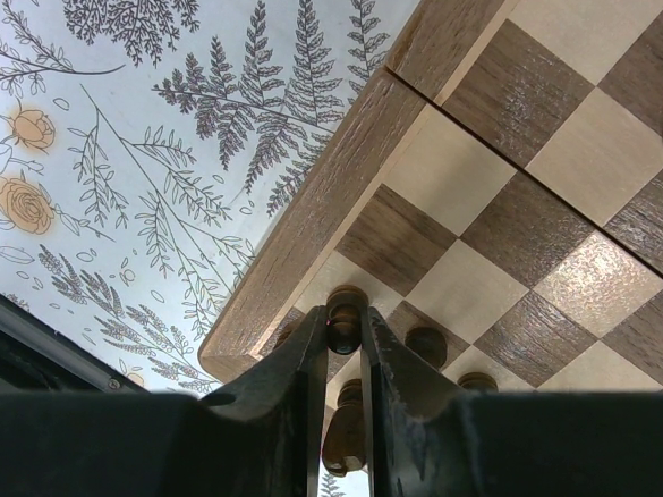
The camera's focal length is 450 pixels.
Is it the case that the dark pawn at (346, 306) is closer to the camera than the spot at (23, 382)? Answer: Yes.
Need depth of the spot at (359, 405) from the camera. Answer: I'd say 0.165 m.
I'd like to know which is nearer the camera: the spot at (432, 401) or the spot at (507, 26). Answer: Going with the spot at (432, 401).
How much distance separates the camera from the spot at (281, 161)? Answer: Estimated at 0.175 m.
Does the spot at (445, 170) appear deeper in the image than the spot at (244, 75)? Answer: No.
